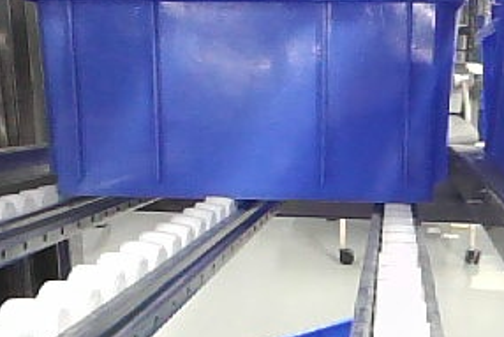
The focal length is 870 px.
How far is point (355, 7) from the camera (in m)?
0.65
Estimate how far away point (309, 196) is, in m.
0.72
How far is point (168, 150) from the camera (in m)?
0.70
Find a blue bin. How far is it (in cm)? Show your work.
Position in the image: (198, 89)
Endpoints: (47, 89), (447, 91)
Apparent size = sqrt((447 - 47)^2 + (91 - 89)^2) = 400 px
Physical size: about 31.9 cm
Distance = focal length * physical size / apparent size = 870 * 31.9 / 400 = 69.4 cm
